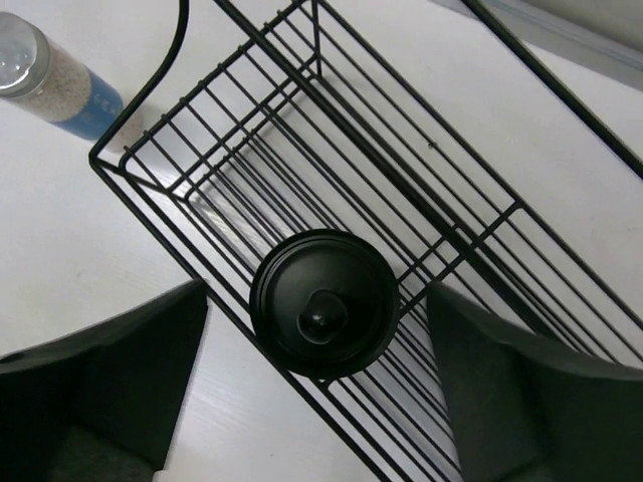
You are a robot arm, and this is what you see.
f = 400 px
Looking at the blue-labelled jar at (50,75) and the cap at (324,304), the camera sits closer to the cap.
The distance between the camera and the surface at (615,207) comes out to 0.411 m.
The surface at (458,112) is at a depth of 0.419 m.
